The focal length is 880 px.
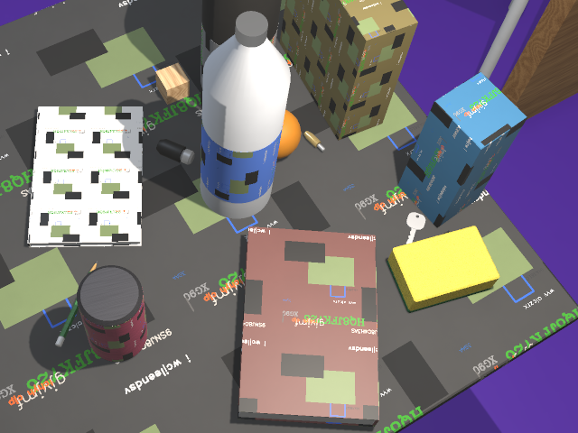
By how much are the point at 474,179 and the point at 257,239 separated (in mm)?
258

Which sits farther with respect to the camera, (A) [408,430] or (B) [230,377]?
(A) [408,430]

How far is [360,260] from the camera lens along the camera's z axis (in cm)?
102.8

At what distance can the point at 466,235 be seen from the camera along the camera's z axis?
104.8cm

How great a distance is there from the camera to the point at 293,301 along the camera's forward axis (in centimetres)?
99.6

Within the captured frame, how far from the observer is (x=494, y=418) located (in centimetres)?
186.5

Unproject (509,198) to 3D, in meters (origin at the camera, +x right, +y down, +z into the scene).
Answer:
(0.524, -0.044, 2.116)

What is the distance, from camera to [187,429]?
3.110 feet

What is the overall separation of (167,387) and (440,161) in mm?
396

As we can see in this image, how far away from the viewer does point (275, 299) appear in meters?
0.995

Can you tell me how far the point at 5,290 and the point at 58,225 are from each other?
95 millimetres

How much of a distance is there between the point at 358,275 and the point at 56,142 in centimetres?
40.4

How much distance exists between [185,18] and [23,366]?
0.520m

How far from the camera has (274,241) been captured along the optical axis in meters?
1.028

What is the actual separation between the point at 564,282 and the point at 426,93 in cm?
57.7

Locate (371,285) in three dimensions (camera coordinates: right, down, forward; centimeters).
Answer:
(9.4, 7.9, 101.5)

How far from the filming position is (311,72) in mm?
1133

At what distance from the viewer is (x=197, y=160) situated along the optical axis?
1.102m

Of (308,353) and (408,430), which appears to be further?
(408,430)

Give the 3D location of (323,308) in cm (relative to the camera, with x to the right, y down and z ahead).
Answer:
(3.9, 10.3, 99.6)
